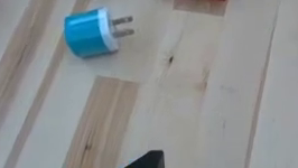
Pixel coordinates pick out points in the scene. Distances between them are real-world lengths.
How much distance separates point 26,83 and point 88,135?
7.4cm

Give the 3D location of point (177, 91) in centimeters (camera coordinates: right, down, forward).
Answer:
(2.3, 0.6, 28.7)

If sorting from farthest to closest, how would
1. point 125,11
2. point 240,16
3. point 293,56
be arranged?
point 125,11 > point 240,16 > point 293,56

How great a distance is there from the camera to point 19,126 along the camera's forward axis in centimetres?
30.2

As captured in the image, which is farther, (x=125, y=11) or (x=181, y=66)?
(x=125, y=11)

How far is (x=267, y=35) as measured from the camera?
292 millimetres

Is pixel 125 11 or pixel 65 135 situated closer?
pixel 65 135

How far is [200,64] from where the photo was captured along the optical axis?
0.960 ft

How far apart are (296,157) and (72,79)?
18.6 cm

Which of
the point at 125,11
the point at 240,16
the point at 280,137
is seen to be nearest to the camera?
the point at 280,137

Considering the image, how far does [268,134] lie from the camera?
0.256 m

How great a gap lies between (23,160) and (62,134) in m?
0.033

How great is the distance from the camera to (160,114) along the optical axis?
11.06 inches

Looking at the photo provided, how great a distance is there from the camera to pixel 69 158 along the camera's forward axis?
0.281 metres

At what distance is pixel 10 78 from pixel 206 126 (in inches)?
6.66

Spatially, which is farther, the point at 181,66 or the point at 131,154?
the point at 181,66

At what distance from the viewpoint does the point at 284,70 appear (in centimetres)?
27.4

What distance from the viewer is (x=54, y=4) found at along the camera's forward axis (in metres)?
0.351

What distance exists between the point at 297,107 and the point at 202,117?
0.072m

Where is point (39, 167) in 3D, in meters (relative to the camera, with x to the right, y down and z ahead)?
(-0.079, 0.062, 0.283)

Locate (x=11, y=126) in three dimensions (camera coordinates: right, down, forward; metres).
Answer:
(-0.105, 0.033, 0.304)

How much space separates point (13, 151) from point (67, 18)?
0.111m

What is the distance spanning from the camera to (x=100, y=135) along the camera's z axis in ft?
0.932
